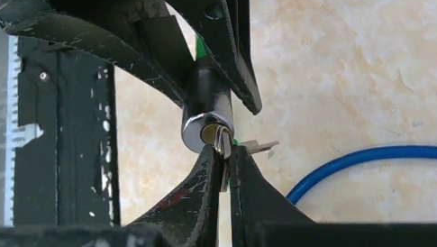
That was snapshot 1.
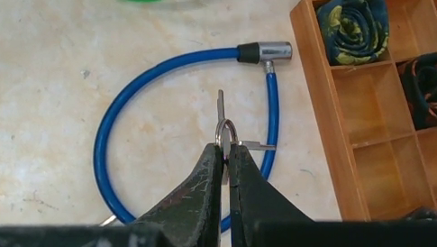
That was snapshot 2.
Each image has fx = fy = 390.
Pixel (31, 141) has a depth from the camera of 0.383 m.
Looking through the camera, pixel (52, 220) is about 0.376 m away.
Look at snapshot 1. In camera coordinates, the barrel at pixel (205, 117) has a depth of 0.153 m.
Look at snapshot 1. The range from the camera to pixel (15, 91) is 0.471 m.
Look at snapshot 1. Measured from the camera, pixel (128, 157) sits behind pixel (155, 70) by 0.259 m.
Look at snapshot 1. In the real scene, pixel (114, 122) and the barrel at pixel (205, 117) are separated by 0.310 m, point to point.
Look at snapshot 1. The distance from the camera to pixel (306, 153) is 0.388 m.
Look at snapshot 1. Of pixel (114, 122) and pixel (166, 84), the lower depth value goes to pixel (166, 84).
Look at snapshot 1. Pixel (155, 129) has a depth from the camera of 0.430 m.
